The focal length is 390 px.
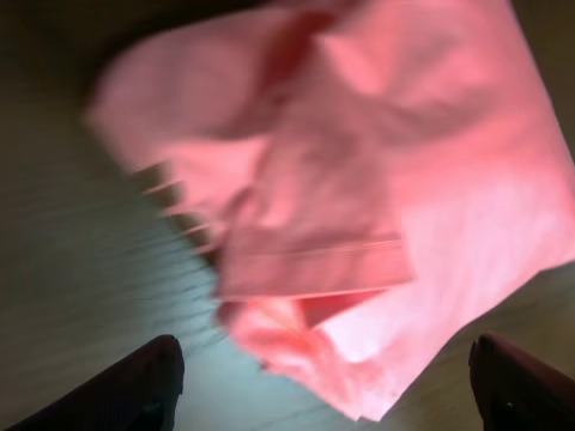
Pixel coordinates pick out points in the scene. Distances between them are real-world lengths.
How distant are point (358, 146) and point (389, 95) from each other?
0.027 metres

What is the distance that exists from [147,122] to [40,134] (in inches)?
1.92

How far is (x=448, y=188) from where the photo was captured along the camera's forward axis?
166 millimetres

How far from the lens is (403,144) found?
0.531 ft

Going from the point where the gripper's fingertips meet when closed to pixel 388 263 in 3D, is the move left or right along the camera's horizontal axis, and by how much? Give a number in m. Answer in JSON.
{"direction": "right", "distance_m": 0.033}

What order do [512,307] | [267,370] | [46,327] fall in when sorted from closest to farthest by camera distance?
1. [46,327]
2. [267,370]
3. [512,307]

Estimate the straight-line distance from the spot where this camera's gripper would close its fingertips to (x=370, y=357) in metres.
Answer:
0.102

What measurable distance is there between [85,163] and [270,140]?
0.272 ft

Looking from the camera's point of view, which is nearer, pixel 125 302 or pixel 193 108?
pixel 193 108

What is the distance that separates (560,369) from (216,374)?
30.3cm

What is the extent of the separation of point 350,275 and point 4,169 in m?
0.149

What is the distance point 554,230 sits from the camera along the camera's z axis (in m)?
0.192

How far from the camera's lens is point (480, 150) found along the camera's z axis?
170mm

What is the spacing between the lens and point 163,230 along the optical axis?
196 mm

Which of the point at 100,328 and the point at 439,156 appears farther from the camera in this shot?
the point at 100,328

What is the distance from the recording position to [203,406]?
22.5 centimetres

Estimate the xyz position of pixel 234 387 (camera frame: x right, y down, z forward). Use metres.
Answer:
(-0.030, 0.099, 0.228)

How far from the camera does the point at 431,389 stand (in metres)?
0.277

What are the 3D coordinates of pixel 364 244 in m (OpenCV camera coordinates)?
(0.032, 0.012, 0.158)

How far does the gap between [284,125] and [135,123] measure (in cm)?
5.9

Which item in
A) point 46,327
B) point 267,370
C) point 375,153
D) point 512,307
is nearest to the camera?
point 375,153

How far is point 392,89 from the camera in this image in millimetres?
164

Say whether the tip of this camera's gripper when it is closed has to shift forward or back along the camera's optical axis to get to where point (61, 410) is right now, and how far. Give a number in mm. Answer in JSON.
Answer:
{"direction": "back", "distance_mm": 31}

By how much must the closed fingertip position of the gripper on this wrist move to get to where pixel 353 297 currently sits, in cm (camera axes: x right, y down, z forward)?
(2.0, 0.1, 7.1)

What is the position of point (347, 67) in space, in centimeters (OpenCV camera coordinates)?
(2.5, -6.2, 16.0)

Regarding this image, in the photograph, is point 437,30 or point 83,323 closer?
point 437,30

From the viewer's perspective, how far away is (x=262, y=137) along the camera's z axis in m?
0.162
